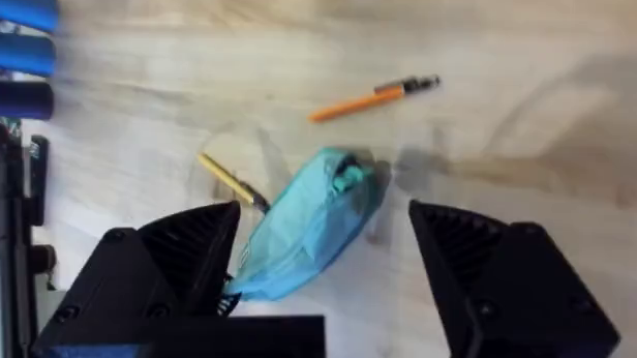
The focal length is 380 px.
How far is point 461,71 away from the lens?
1.135 feet

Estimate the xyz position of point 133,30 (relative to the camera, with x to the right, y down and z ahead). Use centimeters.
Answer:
(-28.1, -22.7, 57.5)

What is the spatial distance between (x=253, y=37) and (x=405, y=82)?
0.677 ft

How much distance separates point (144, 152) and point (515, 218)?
0.519 m

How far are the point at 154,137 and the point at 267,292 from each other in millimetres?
311

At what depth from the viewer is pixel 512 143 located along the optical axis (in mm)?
331

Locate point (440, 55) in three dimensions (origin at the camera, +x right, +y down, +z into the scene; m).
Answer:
(0.114, -0.116, 0.355)

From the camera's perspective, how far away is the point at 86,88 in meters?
0.653

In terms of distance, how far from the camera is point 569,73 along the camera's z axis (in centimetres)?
30.5

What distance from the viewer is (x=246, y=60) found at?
47.1 cm

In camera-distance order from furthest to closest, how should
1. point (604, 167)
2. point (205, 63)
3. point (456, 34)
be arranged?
point (205, 63)
point (456, 34)
point (604, 167)

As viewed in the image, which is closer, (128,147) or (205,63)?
(205,63)

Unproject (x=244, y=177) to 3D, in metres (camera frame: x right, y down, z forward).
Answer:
(-0.096, -0.002, 0.492)

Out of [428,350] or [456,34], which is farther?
[428,350]

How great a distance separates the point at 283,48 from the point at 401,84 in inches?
6.10

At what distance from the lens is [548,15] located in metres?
0.309

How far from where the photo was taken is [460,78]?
34.7cm

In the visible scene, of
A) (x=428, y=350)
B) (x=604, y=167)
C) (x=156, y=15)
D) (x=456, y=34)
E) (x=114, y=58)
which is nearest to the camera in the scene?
(x=604, y=167)

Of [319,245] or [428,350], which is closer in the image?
[319,245]

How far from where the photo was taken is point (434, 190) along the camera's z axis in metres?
0.369

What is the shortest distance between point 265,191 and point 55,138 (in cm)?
50.7

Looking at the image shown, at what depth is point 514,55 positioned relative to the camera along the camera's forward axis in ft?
1.062

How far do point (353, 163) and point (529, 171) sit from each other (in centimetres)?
15.4
